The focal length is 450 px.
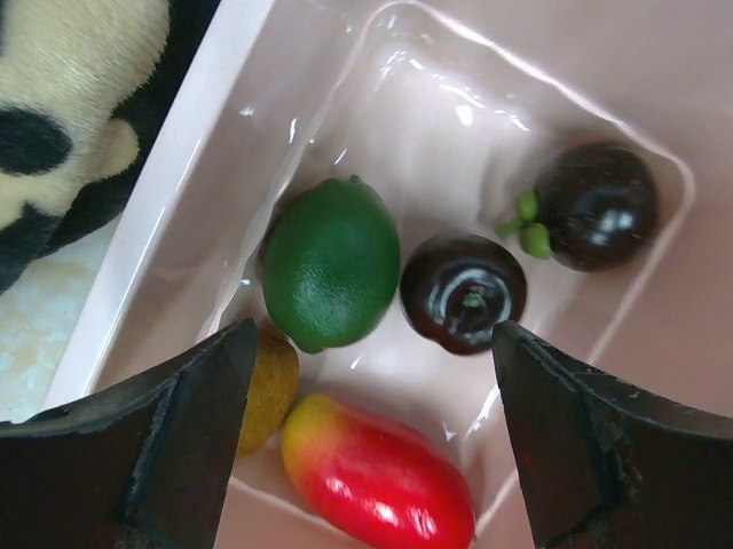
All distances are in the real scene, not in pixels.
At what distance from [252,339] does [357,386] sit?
0.457ft

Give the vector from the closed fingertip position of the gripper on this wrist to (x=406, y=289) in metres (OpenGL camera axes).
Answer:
(0.016, 0.012, -0.070)

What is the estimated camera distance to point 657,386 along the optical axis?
191 mm

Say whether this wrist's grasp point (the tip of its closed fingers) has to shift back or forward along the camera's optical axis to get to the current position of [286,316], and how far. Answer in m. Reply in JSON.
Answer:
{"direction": "forward", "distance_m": 0.062}

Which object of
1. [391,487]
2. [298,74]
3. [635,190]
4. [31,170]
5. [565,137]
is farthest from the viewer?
[565,137]

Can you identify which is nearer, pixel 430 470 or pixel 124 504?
pixel 124 504

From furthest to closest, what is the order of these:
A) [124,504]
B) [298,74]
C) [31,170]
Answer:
[298,74]
[31,170]
[124,504]

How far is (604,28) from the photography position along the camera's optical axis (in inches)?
6.20

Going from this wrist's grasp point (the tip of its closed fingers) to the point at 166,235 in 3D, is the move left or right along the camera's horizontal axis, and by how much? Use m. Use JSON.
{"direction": "left", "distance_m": 0.055}

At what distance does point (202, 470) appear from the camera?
10.5cm

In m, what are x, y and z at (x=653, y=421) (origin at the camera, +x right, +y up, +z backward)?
(0.044, -0.023, -0.069)

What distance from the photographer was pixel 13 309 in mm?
266

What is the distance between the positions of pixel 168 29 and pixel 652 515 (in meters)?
0.145

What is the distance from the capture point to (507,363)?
0.132m

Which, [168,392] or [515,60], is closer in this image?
[168,392]

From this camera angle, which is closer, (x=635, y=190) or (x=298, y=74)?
(x=298, y=74)

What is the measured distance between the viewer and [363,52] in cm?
23.6

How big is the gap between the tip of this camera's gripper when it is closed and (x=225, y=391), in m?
0.051

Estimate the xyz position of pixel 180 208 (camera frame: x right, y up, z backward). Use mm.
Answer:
(-51, 18, -118)

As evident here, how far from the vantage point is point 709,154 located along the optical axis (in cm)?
19.7

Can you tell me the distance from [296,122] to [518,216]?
0.137 meters

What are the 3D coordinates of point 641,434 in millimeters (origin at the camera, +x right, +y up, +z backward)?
(41, -24, -67)

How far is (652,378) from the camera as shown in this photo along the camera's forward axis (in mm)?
195

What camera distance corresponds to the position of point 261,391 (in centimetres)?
22.1

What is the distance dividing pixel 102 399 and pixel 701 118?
8.80 inches

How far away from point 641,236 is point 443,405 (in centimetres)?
14.8

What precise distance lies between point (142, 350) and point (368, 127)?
0.543 ft
